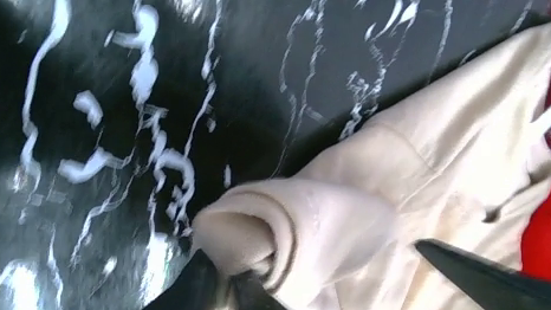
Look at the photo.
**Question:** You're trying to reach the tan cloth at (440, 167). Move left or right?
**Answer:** Pretty sure it's right.

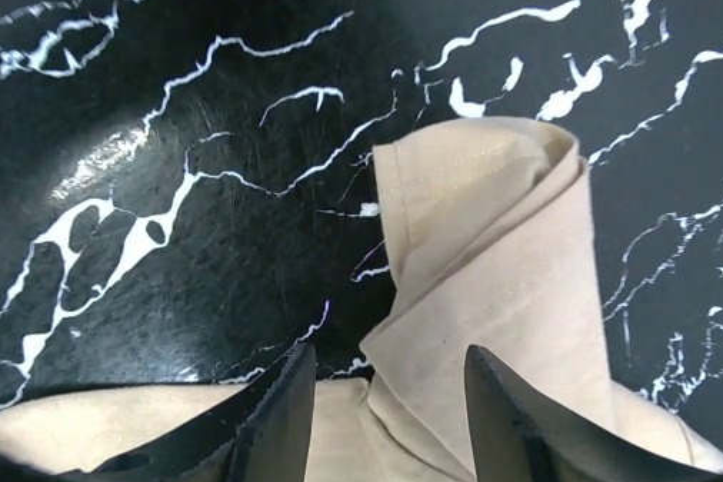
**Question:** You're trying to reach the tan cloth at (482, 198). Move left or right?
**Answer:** Pretty sure it's right.

